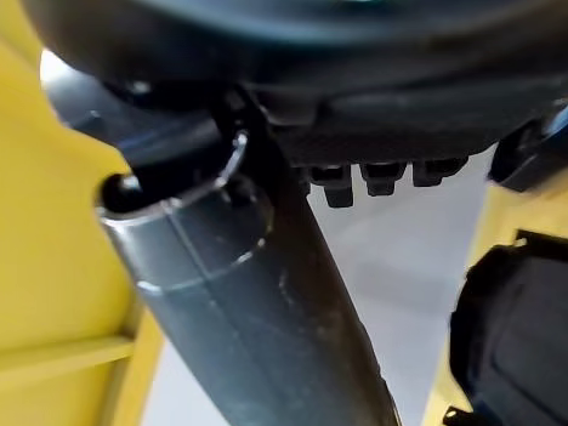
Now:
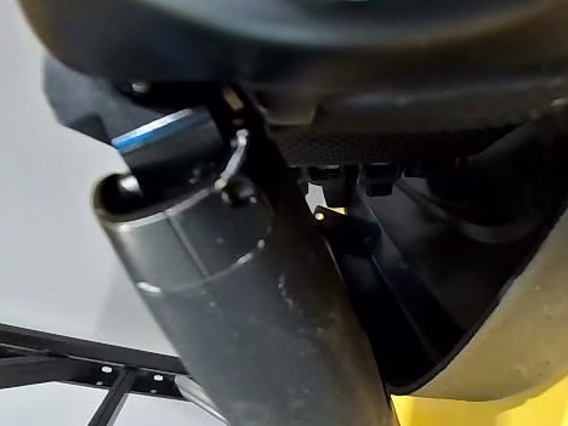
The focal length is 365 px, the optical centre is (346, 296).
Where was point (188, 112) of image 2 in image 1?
on the gripper
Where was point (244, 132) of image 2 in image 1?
on the gripper
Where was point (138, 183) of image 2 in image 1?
on the gripper
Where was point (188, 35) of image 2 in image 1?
on the gripper
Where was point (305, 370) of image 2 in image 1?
on the gripper
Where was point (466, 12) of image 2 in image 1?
on the gripper
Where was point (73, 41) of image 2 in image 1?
on the gripper
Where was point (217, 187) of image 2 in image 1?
on the gripper
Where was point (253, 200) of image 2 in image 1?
on the gripper
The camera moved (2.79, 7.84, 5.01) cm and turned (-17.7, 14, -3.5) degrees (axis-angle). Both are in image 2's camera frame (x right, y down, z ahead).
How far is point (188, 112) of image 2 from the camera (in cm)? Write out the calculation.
In image 1: it moves with the camera, so can't triangulate
Depth by eye ≈ 4.3 cm
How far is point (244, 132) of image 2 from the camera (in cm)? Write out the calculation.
In image 1: it moves with the camera, so can't triangulate
Depth by eye ≈ 4.6 cm
